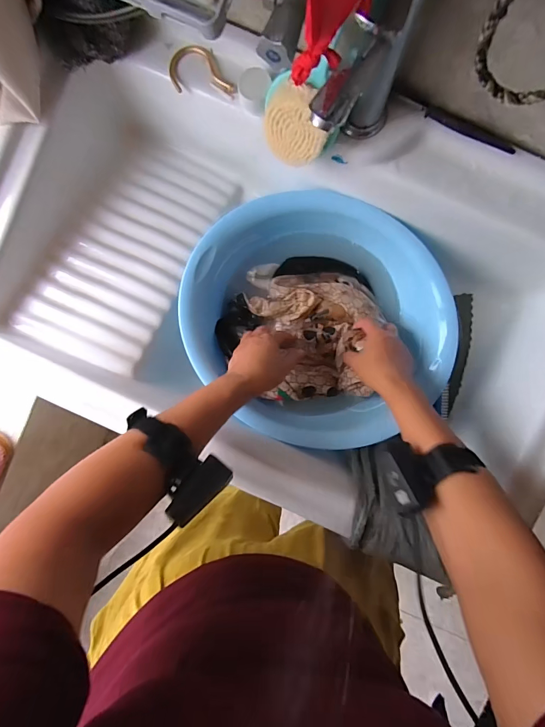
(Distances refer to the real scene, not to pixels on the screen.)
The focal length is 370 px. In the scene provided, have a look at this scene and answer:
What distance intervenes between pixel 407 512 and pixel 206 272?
1.310 feet

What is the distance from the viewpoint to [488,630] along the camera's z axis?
0.291 meters

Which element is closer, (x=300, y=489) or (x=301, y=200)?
(x=300, y=489)

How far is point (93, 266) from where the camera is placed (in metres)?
0.554

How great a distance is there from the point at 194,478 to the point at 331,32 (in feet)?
1.275

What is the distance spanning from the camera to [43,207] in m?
0.498

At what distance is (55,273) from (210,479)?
396 millimetres

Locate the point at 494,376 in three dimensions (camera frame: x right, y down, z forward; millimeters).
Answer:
(343, 20, 571)

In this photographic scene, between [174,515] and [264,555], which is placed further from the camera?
[264,555]

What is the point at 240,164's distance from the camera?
0.582 metres

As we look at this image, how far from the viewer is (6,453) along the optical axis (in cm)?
79.3

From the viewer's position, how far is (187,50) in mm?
450

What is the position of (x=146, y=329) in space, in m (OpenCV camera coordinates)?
(-0.185, -0.049, 0.540)

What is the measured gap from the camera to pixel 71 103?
1.547ft

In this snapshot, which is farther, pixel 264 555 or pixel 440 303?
pixel 440 303

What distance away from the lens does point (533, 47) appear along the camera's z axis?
0.315 m

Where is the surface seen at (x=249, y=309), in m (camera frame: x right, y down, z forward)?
(-0.036, -0.087, 0.590)

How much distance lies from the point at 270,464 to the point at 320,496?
0.075m

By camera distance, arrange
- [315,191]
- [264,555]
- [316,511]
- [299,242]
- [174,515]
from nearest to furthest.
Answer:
[174,515] < [264,555] < [316,511] < [315,191] < [299,242]

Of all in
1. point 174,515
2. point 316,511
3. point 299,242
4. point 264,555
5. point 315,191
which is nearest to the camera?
point 174,515

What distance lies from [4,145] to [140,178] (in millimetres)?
172

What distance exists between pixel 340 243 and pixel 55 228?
0.420 m

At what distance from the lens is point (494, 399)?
0.551 metres
